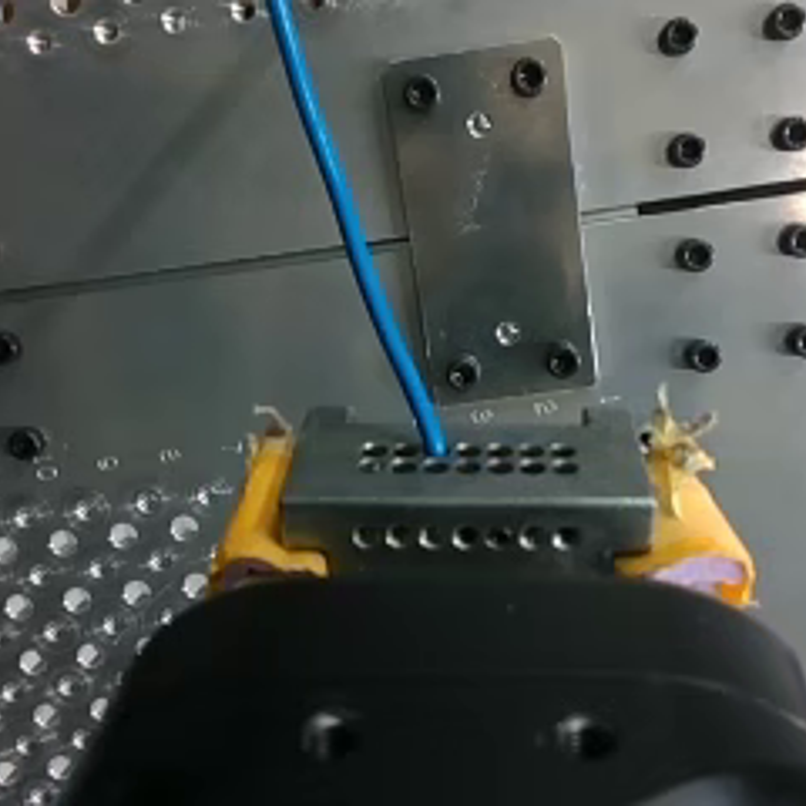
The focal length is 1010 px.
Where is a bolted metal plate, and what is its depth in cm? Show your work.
Location: (485, 136)
Endpoints: (470, 51), (519, 394)
Apparent span = √((519 - 470)² + (394 - 51)²) = 346 px
Actual span ≈ 9.9 cm
Depth = focal length · actual span / apparent span = 1010 · 9.9 / 346 = 28.9 cm
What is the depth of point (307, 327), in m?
0.311
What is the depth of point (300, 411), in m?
0.318
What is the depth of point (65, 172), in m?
0.301
